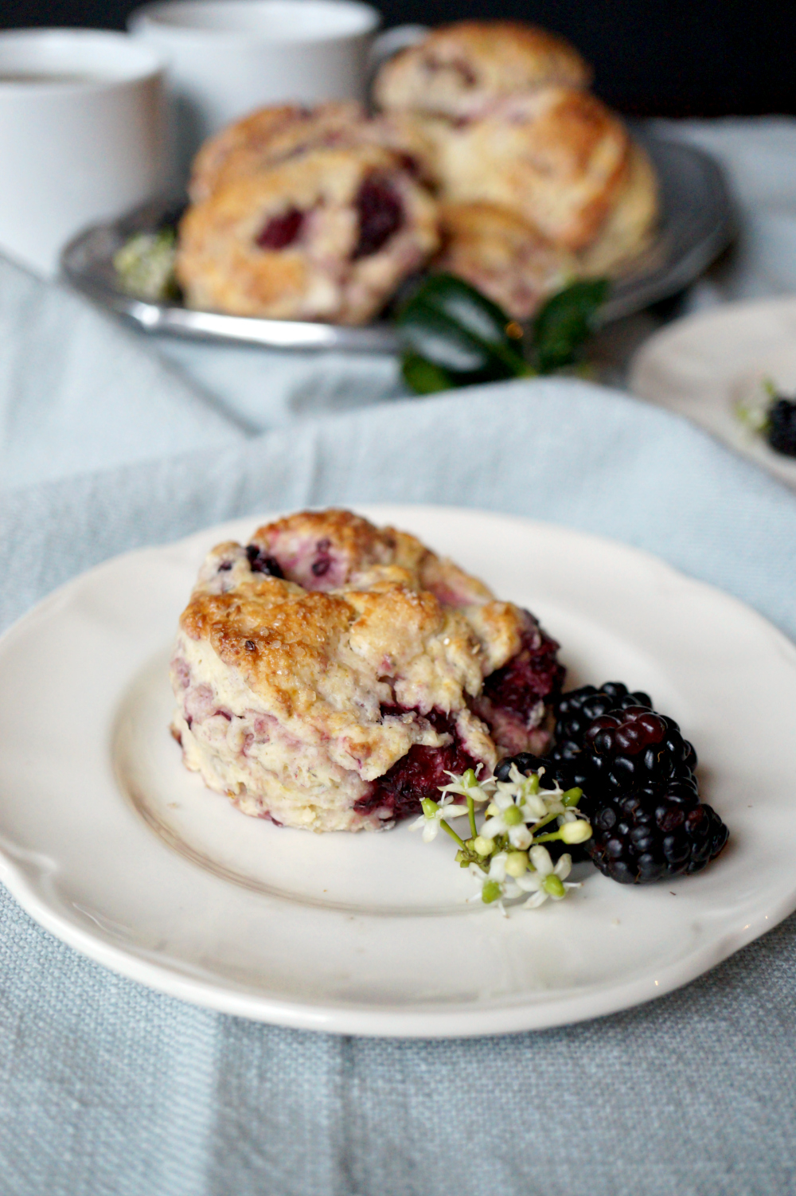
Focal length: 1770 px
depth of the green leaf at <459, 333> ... 58.1 centimetres
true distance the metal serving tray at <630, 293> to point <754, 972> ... 31.5 centimetres
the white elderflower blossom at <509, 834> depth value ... 36.0 centimetres
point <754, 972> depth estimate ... 37.3 centimetres
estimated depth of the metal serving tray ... 62.6 centimetres
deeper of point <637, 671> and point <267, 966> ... Point <637, 671>
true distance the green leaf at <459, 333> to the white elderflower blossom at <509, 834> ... 25.8 centimetres
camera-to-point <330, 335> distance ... 59.8 centimetres
